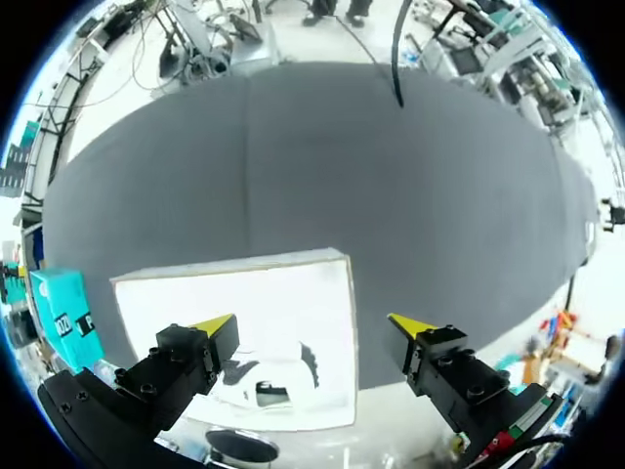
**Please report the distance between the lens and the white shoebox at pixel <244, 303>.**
Around 31.6 centimeters.

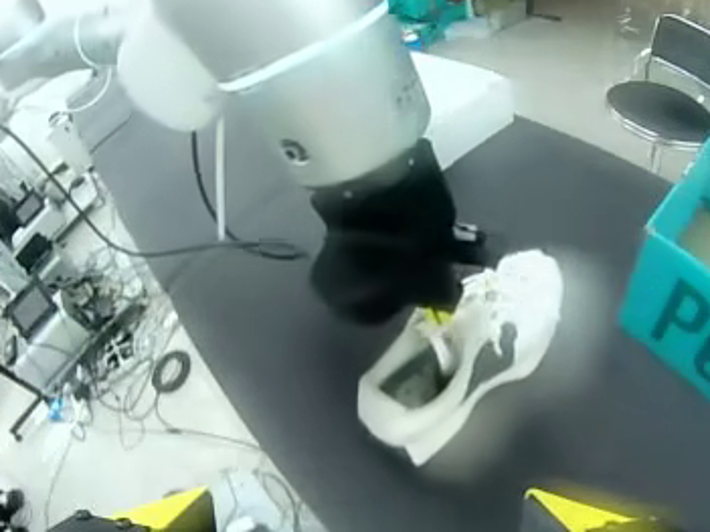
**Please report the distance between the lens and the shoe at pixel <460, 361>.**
Around 38.6 centimeters.

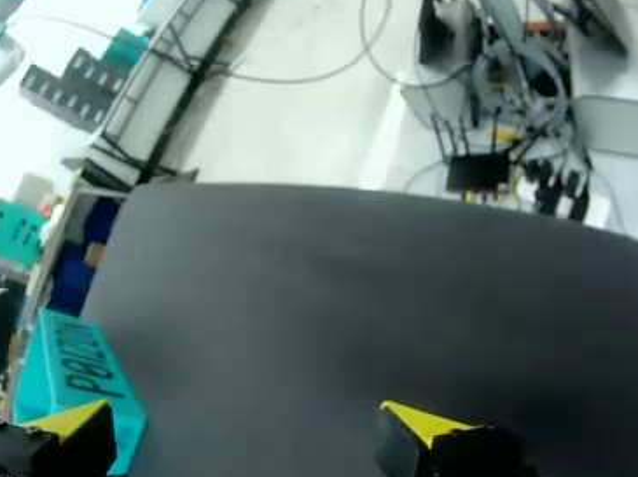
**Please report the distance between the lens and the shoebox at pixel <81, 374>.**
Around 48.6 centimeters.

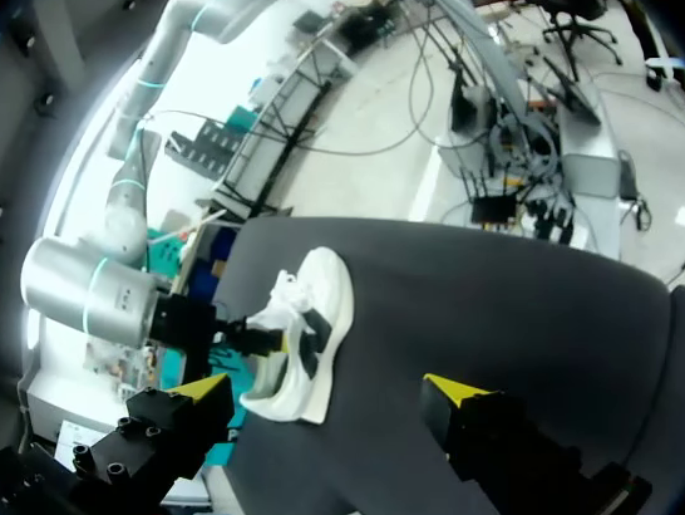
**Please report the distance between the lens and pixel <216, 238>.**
Around 275.7 centimeters.

